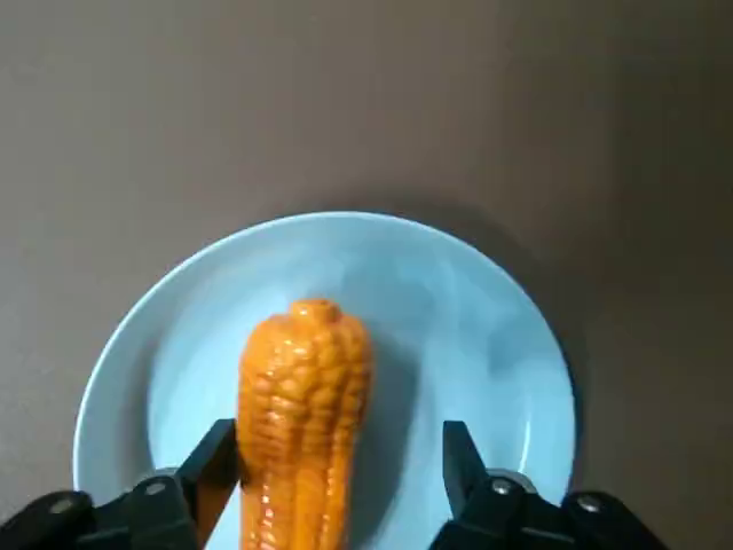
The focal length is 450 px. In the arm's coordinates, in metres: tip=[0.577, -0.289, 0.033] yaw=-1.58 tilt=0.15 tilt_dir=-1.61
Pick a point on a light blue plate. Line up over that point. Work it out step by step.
Light blue plate: pixel (481, 344)
Where the gripper would land: (343, 432)
Offset right in the picture ~ 0.059 m
Offset up in the picture ~ 0.024 m
Picture right, in the arm's axes = (cos(yaw), sin(yaw)) = (cos(-1.58), sin(-1.58)) = (-0.009, -1.000)
Picture up, in the arm's axes = (-sin(yaw), cos(yaw)) = (1.000, -0.009)
Move = offset right * picture right + offset up * picture up = 0.059 * (-0.009, -1.000) + 0.024 * (1.000, -0.009) = (0.023, -0.059) m
Target = tip + move = (0.577, -0.289) + (0.023, -0.059) = (0.600, -0.348) m
Length of the move = sqrt(0.023**2 + (-0.059)**2) = 0.063 m
Lined up before the move (within 0.02 m)? 0.063 >= 0.02, so no
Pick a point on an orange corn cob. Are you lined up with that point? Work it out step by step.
Orange corn cob: pixel (304, 401)
Where the gripper would land: (343, 432)
Offset right in the picture ~ -0.013 m
Offset up in the picture ~ 0.019 m
Picture right, in the arm's axes = (cos(yaw), sin(yaw)) = (cos(-1.58), sin(-1.58)) = (-0.009, -1.000)
Picture up, in the arm's axes = (-sin(yaw), cos(yaw)) = (1.000, -0.009)
Move = offset right * picture right + offset up * picture up = -0.013 * (-0.009, -1.000) + 0.019 * (1.000, -0.009) = (0.019, 0.013) m
Target = tip + move = (0.577, -0.289) + (0.019, 0.013) = (0.596, -0.276) m
Length of the move = sqrt(0.019**2 + 0.013**2) = 0.023 m
Lined up (within 0.02 m)? 0.023 >= 0.02, so no
